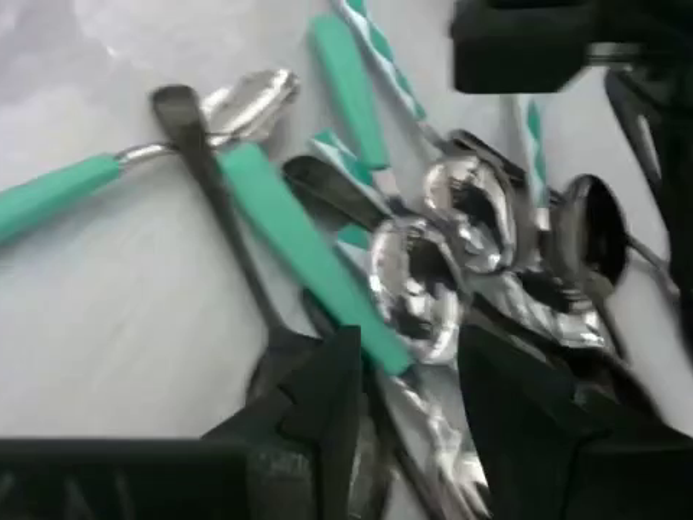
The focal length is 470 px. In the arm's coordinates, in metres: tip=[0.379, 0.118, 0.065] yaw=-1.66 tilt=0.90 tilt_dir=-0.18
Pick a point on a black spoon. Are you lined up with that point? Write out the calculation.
Black spoon: at (176, 109)
Where the gripper would land, going straight down: (372, 406)
Gap right in the picture ≈ -0.088 m
Gap up in the picture ≈ 0.122 m
Picture right, in the arm's axes = (cos(yaw), sin(yaw)) = (cos(-1.66), sin(-1.66)) = (-0.089, -0.996)
Picture up, in the arm's axes = (-sin(yaw), cos(yaw)) = (0.996, -0.089)
Move = gap right × picture right + gap up × picture up = -0.088 × (-0.089, -0.996) + 0.122 × (0.996, -0.089) = (0.129, 0.077) m
New position = tip + move = (0.379, 0.118) + (0.129, 0.077) = (0.508, 0.195) m
Length of the move = √(0.129² + 0.077²) = 0.150 m
Lined up (within 0.02 m)? 0.150 ≥ 0.02, so no
